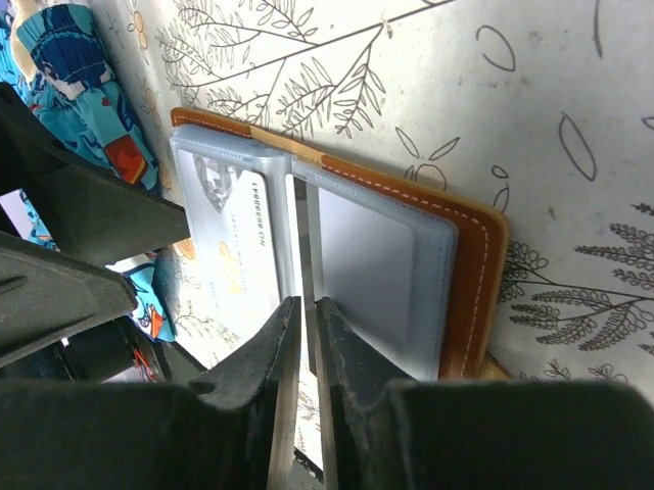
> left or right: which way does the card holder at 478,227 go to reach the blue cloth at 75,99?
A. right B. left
B. left
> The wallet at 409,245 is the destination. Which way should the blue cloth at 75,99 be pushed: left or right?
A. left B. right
B. right
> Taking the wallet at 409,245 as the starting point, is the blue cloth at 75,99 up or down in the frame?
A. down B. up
B. up
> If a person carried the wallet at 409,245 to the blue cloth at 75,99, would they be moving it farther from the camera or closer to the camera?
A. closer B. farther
B. farther
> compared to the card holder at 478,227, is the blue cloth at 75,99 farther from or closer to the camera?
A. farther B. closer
A. farther
